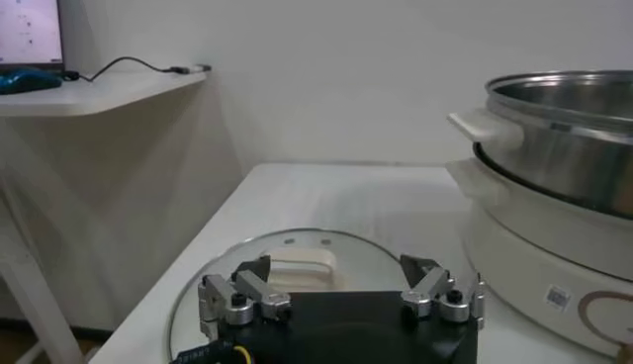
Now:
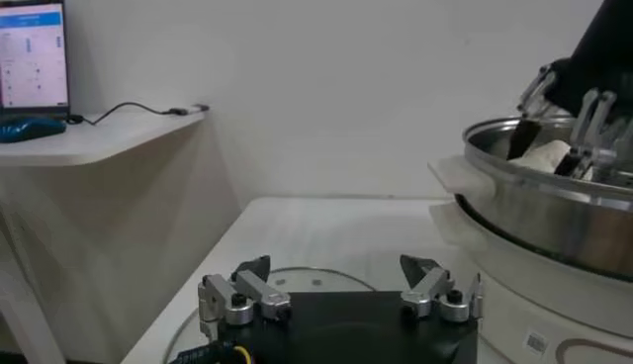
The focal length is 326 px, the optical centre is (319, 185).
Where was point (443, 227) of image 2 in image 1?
[462, 182]
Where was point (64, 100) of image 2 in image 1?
[58, 56]
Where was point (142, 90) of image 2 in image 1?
[141, 48]
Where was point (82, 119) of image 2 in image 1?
[78, 76]
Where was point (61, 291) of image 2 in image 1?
[62, 257]
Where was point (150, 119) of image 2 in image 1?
[150, 76]
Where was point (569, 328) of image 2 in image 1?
[593, 281]
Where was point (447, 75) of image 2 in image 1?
[462, 35]
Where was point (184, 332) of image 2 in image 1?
[190, 289]
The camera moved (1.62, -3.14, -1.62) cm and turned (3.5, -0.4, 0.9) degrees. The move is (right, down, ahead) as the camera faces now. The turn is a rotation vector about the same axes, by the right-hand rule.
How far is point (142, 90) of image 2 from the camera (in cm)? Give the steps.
Same point in image 1: (141, 48)
Lens distortion: small
With the camera's turn undone = (141, 48) rotated by (-3.5, 0.4, -0.9) degrees = (146, 74)
Disparity in y = 74 - 90 = -16 px
Pixels from centre = 74 - 185 = -111 px
Depth = (focal length * move down - pixels from centre * move ahead) / disparity = (326 * (-3.14) - (-111) * (-1.62)) / (-16) = (-1023.64 - 179.82) / (-16) = -1203.46 / (-16) = 75.2 cm
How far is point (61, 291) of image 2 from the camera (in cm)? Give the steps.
Same point in image 1: (62, 257)
Lens distortion: small
With the camera's turn undone = (62, 257) rotated by (-3.5, 0.4, -0.9) degrees = (63, 282)
Disparity in y = 282 - 291 = -9 px, too small to triangulate
Estimated depth ≈ 103.9 cm
